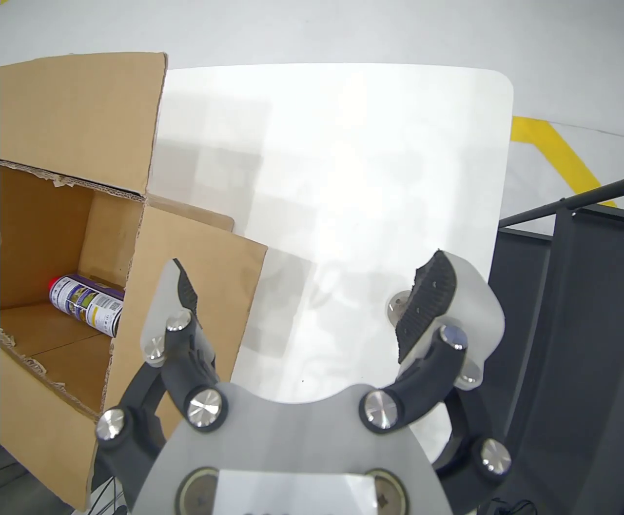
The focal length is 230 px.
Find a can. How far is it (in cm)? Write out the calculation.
Pixel: (87, 303)
Edge pixels: (79, 320), (93, 281)
Size in pixels = sqrt((93 - 79)^2 + (320 - 281)^2) = 41 px
True size: about 6.1 cm
Distance = focal length * true size / size in pixels = 230 * 6.1 / 41 = 34.2 cm
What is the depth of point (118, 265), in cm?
40.0
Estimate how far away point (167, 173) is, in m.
0.385
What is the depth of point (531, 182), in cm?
79.6
